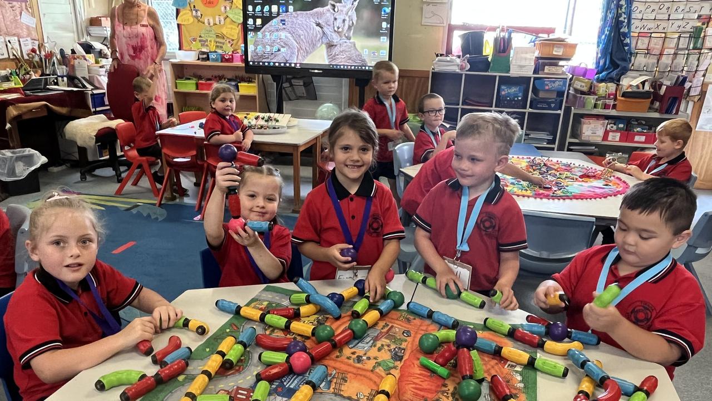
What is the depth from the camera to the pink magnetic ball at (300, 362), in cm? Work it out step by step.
Edges: (289, 362), (312, 362)
Real size parallel to the image plane: about 5.5 cm
Apparent size = 312 - 289 = 23 px
Focal length: about 450 px
Distance = focal length * real size / apparent size = 450 * 5.5 / 23 = 107.6 cm
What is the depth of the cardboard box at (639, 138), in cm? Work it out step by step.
Edges: (626, 137), (656, 138)
Real size parallel to the image plane: about 33.5 cm
Apparent size = sqrt((656 - 626)^2 + (138 - 137)^2) = 30 px
Distance = focal length * real size / apparent size = 450 * 33.5 / 30 = 502.5 cm
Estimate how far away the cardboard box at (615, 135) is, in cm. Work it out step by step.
Edges: (603, 135), (627, 136)
Real size parallel to the image plane: about 26.7 cm
Apparent size = sqrt((627 - 603)^2 + (136 - 135)^2) = 24 px
Distance = focal length * real size / apparent size = 450 * 26.7 / 24 = 500.6 cm
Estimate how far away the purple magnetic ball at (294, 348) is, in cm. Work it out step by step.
Edges: (285, 349), (307, 349)
Real size parallel to the image plane: about 5.6 cm
Apparent size = 307 - 285 = 22 px
Distance = focal length * real size / apparent size = 450 * 5.6 / 22 = 114.5 cm
